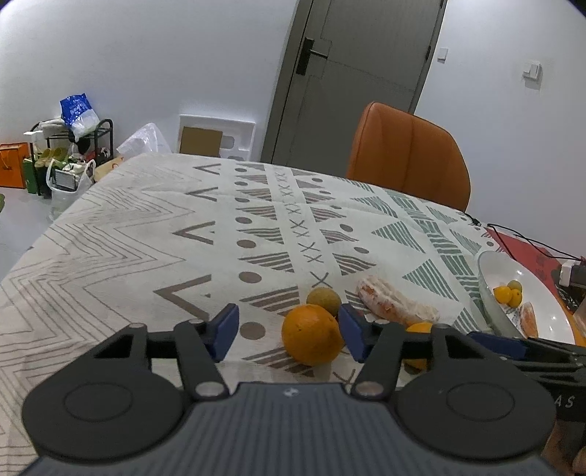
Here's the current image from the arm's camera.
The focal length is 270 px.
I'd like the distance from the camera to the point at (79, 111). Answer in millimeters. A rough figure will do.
1105
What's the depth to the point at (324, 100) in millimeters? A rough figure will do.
1431
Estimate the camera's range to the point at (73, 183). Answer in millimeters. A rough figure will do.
1096
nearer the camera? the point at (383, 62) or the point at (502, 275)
point at (502, 275)
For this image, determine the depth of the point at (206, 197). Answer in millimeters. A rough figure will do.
315
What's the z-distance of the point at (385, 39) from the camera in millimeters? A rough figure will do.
1203
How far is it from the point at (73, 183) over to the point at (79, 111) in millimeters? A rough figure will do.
463
